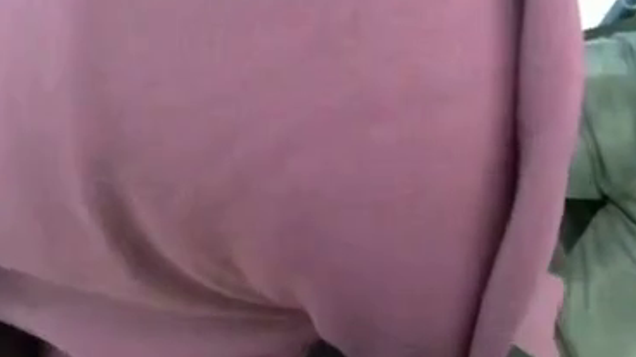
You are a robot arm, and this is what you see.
Question: From the camera's point of view, which is nearer: the surface at (367,175) or the surface at (0,254)?
Answer: the surface at (367,175)

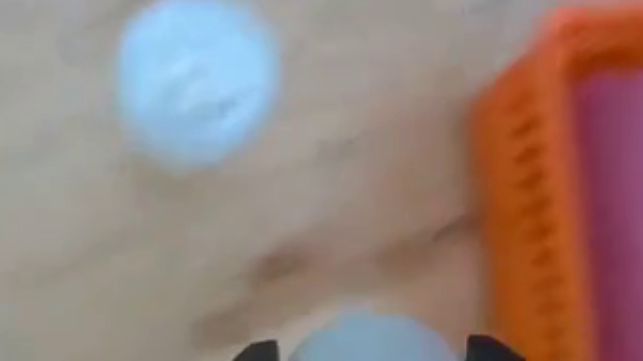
Question: From the camera's point of view, which is nearer: the surface at (381,83) or the surface at (6,87)?
Answer: the surface at (6,87)

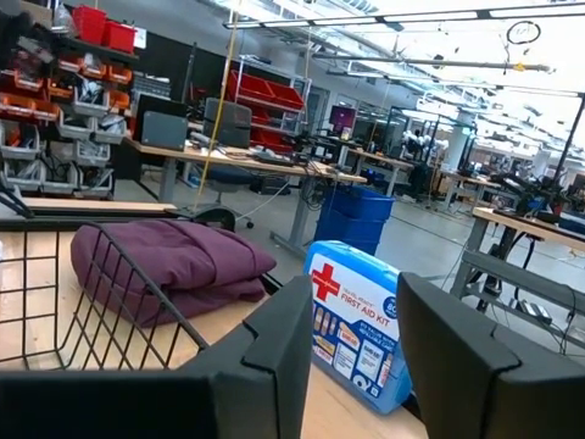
Question: From the camera's point of view, which is nearer: the surface at (265,154) or the surface at (246,92)?
Answer: the surface at (265,154)

